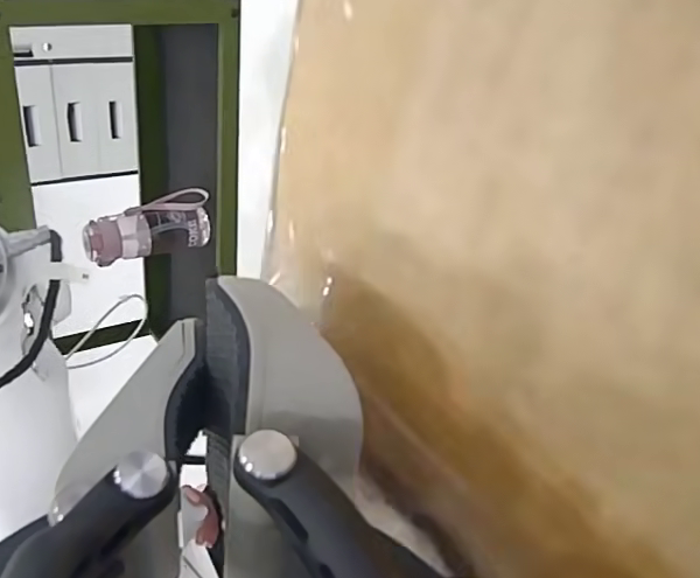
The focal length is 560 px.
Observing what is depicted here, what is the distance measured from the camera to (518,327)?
0.250 feet

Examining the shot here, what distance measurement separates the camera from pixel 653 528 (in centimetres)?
6.7

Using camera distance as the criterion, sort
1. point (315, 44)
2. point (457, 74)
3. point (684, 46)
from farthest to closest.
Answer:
point (315, 44) → point (457, 74) → point (684, 46)

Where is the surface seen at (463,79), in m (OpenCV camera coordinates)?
(0.014, -0.027, 0.075)

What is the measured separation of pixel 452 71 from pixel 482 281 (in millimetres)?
28

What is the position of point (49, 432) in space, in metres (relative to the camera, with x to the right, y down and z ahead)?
(-0.204, 0.097, 0.344)

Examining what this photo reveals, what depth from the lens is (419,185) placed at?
8.5cm

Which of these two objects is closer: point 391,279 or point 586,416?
point 586,416

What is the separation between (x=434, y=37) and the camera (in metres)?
0.08

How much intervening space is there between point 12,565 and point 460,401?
2.62 inches

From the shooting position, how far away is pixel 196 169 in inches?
35.48

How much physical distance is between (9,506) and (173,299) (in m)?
0.77

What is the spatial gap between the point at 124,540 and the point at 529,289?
0.204 feet

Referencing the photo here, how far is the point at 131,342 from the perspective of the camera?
3.972ft

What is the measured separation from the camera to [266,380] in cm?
9.4

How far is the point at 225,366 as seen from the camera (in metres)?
0.10

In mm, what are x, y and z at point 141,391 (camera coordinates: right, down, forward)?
(-38, 18, 96)

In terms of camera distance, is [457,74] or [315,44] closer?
[457,74]

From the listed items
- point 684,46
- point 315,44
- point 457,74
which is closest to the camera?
point 684,46

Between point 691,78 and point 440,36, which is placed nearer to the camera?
point 691,78

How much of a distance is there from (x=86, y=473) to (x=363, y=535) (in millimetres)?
43

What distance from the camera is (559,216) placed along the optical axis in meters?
0.07

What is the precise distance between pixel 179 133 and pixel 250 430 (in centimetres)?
92.0
